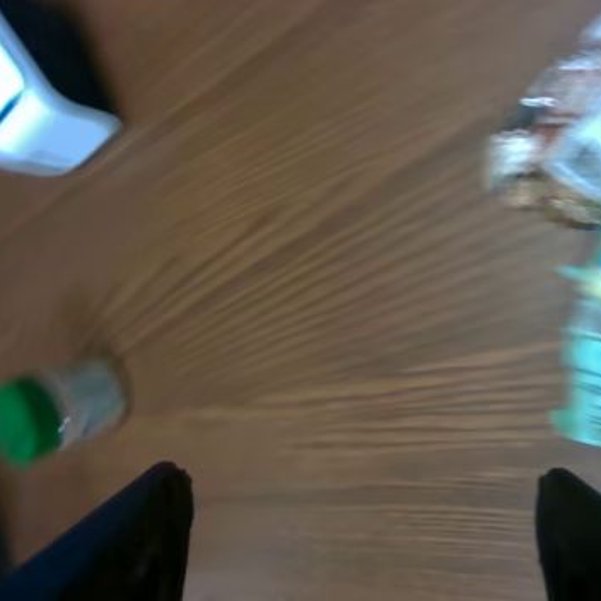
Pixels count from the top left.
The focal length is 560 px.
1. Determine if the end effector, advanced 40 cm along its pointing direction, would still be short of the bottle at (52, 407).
no
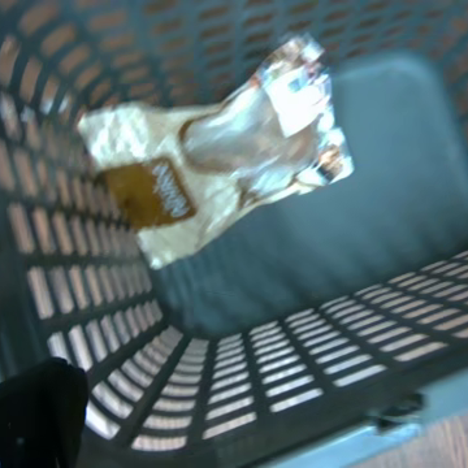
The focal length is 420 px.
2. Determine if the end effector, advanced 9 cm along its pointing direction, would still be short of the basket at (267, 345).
yes
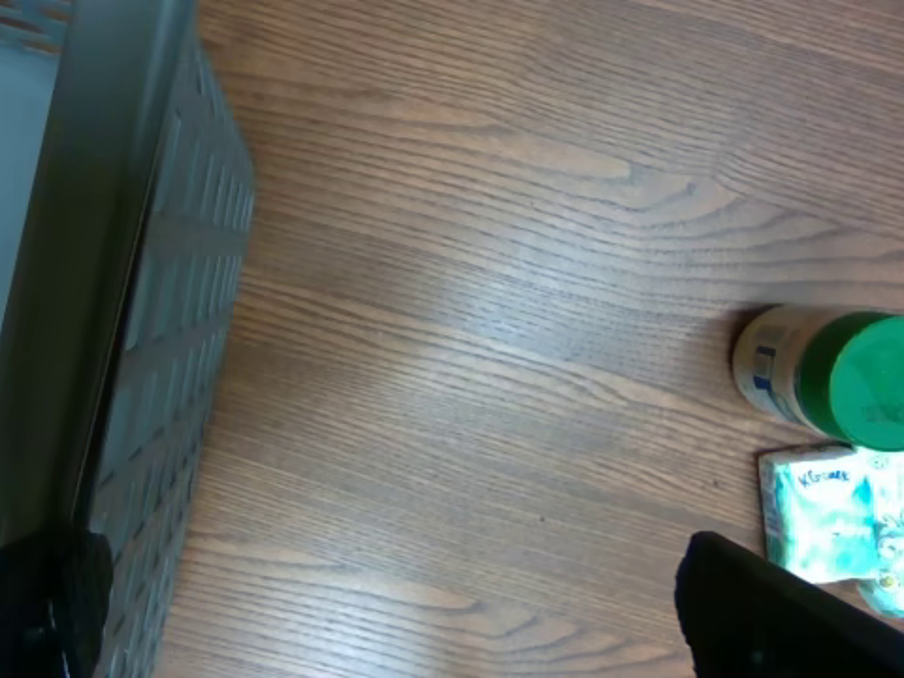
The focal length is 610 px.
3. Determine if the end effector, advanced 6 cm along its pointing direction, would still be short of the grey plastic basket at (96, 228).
no
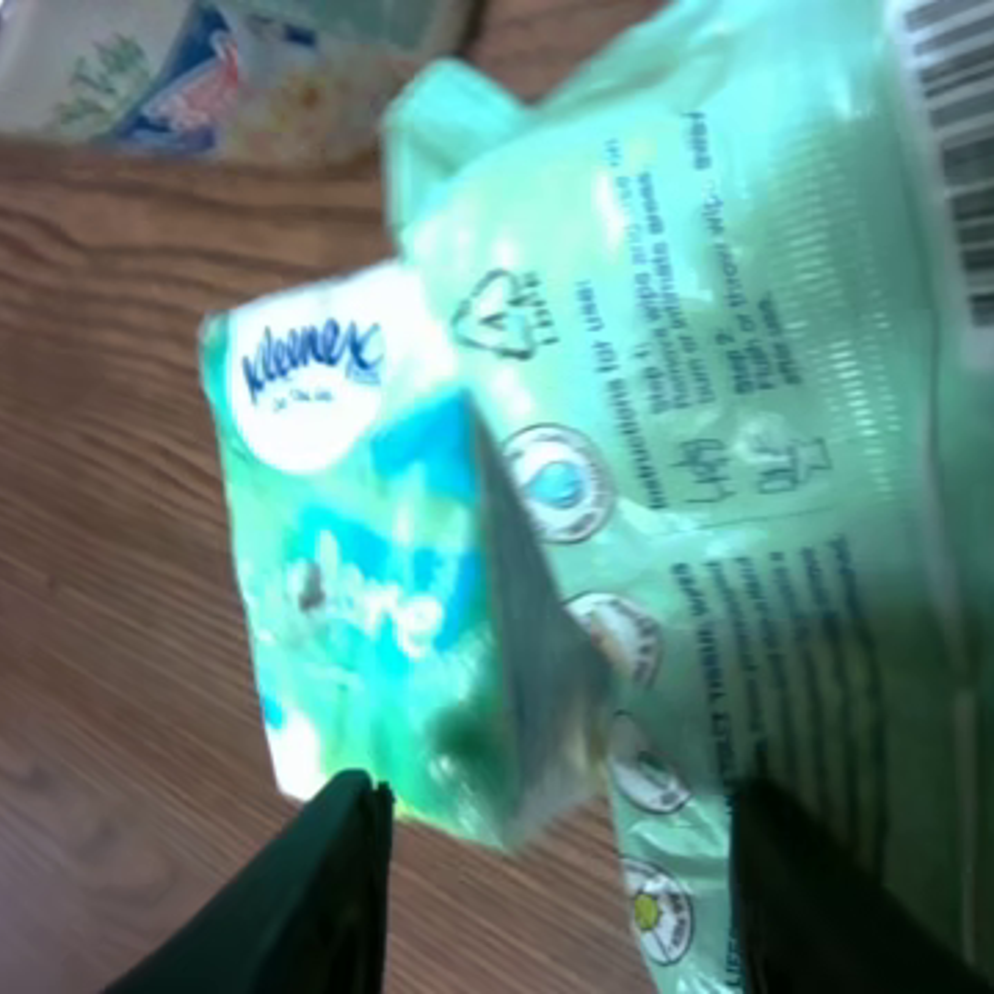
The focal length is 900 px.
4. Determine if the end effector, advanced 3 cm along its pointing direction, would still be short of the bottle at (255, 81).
yes
